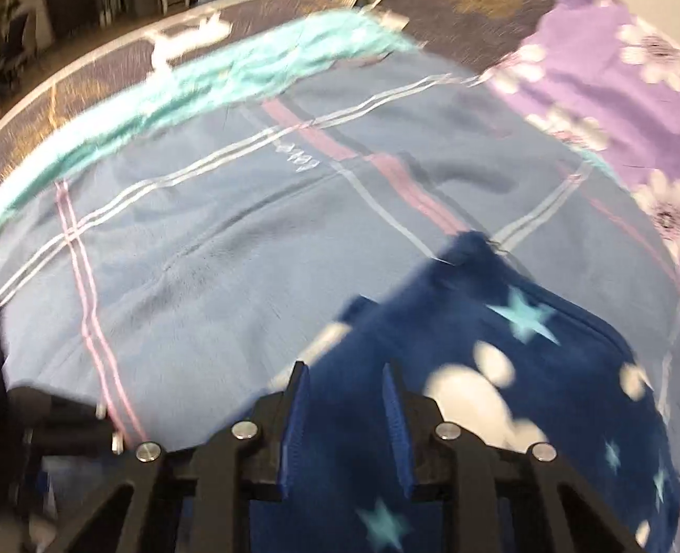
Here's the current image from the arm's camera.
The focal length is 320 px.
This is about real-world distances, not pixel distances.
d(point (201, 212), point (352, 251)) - 15.2 centimeters
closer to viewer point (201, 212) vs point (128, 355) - Point (128, 355)
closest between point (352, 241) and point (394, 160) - Point (352, 241)
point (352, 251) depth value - 27.8 centimeters
